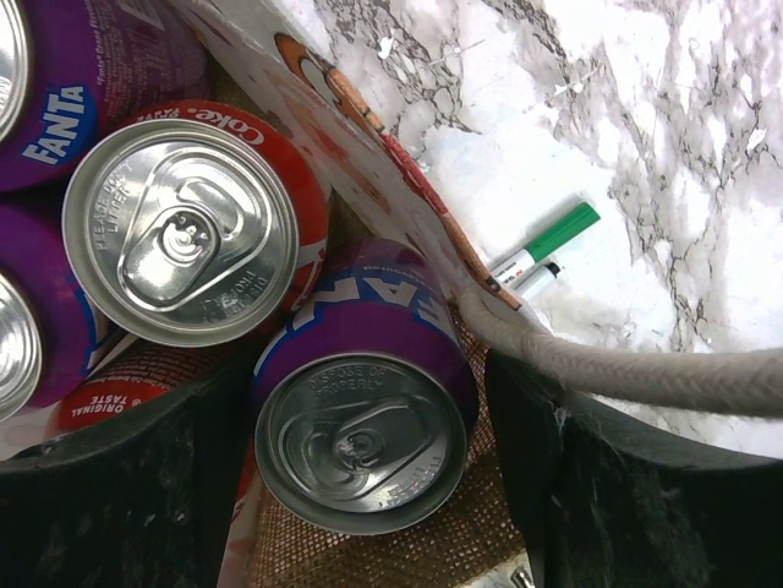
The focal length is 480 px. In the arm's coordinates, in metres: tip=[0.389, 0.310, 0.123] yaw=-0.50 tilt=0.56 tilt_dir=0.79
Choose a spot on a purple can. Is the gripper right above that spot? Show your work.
Purple can: at (55, 337)
Going straight down, the gripper lands at: (371, 355)
Offset right in the picture ≈ -0.081 m
Offset up in the picture ≈ 0.017 m
Picture right, in the arm's axes = (cos(yaw), sin(yaw)) = (cos(-0.50), sin(-0.50)) = (0.878, -0.479)
Picture up, in the arm's axes = (-sin(yaw), cos(yaw)) = (0.479, 0.878)
Move = offset right × picture right + offset up × picture up = -0.081 × (0.878, -0.479) + 0.017 × (0.479, 0.878) = (-0.063, 0.054) m
New position = tip + move = (0.389, 0.310) + (-0.063, 0.054) = (0.326, 0.364) m
Distance to move = √((-0.063)² + 0.054²) = 0.083 m
Lined up (within 0.02 m)? 0.083 ≥ 0.02, so no
